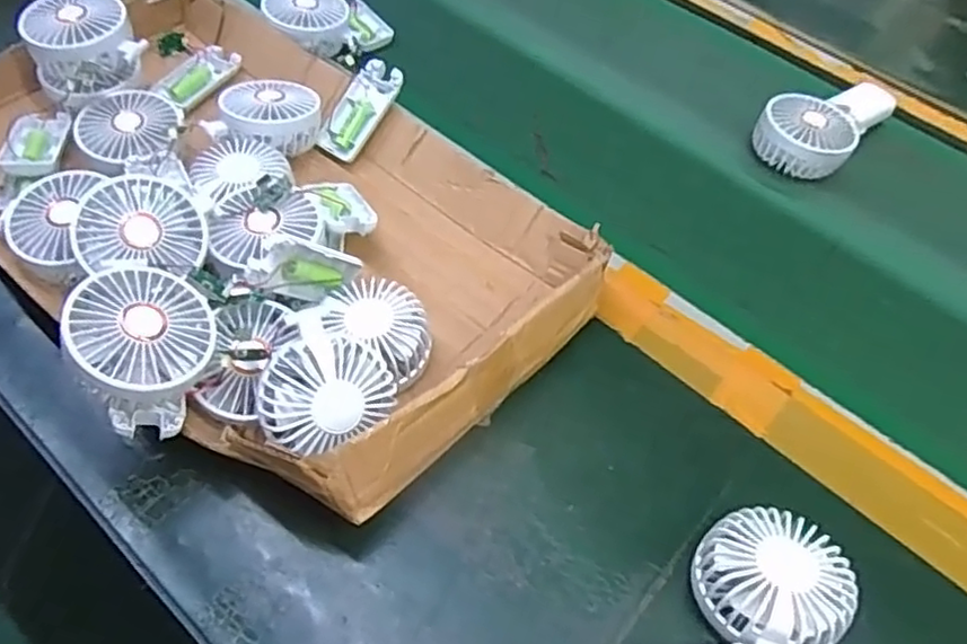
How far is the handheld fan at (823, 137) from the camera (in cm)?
71.6
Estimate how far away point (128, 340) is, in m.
0.432
